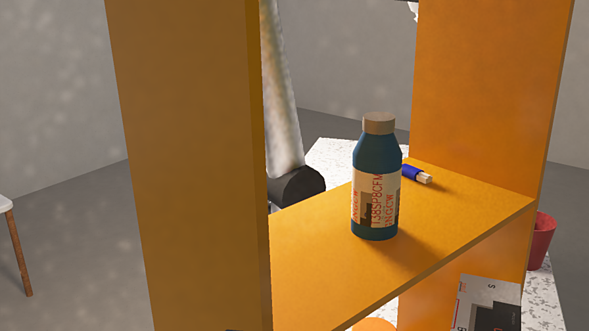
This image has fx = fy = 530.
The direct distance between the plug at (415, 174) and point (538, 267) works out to 20.3 in.
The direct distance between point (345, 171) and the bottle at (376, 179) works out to 37.6 in.
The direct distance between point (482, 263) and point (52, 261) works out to 96.1 in.
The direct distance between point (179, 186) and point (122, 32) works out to 4.7 in.
